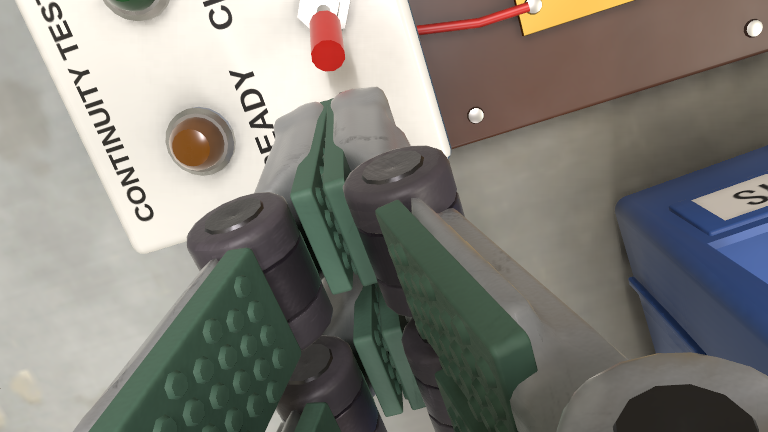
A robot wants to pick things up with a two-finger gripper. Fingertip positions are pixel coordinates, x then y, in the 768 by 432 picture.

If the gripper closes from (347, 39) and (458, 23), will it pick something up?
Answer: No

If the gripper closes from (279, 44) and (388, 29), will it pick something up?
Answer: Yes

